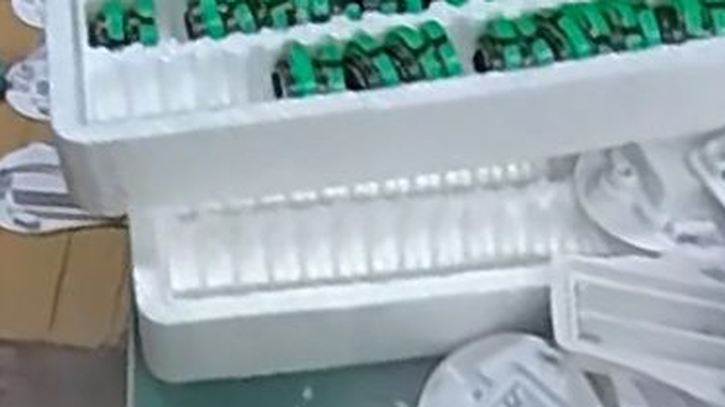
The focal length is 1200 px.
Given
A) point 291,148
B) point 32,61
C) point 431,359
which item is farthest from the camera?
point 32,61

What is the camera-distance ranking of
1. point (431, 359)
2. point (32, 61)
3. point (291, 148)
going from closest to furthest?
point (291, 148) → point (431, 359) → point (32, 61)

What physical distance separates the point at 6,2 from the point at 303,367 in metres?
0.385

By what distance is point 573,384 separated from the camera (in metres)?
0.377

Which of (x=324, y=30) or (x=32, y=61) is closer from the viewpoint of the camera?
(x=324, y=30)

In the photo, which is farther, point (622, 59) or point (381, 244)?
point (381, 244)

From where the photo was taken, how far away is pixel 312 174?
0.373 m

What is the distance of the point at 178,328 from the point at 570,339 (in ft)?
0.385

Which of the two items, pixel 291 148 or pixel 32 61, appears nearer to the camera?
pixel 291 148

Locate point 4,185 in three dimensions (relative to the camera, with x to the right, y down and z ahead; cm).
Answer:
(-18.0, -0.8, 59.3)

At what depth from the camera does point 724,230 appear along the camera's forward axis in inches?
15.79

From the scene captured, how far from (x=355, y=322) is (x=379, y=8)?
0.102 m

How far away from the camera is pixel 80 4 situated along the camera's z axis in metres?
0.392

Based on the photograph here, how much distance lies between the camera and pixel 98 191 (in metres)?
0.363

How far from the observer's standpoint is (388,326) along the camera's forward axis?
0.386m

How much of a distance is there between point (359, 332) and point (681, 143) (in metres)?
0.121

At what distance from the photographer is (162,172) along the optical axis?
360 mm

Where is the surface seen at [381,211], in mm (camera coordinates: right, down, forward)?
(6, 3, 416)

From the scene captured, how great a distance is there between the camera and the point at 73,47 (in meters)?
0.380

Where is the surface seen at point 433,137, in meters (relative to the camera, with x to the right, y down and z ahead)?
(0.021, -0.020, 0.370)

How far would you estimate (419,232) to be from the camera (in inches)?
16.43

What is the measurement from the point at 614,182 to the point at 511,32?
2.47 inches

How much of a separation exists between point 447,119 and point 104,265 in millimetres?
274
